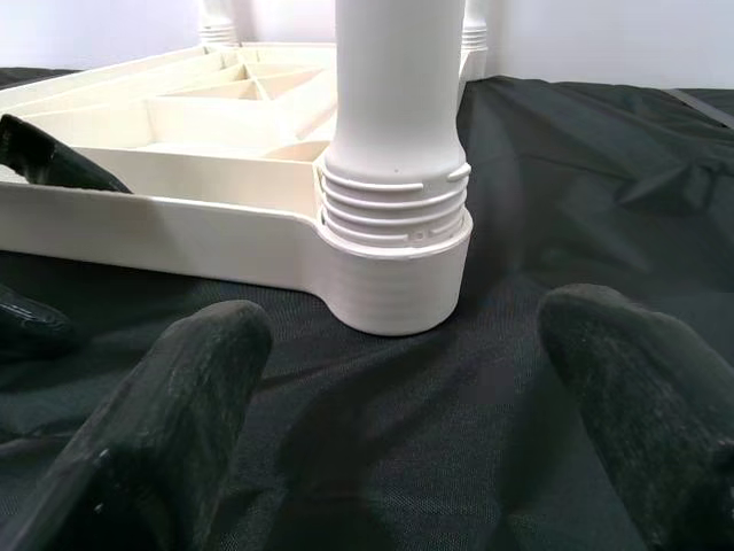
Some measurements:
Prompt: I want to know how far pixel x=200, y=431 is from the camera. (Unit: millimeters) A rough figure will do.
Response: Maybe 67 mm.

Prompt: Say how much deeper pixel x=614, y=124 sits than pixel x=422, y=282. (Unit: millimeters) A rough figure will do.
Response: Just about 234 mm.

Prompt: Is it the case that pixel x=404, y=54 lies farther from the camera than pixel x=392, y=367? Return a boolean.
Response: false

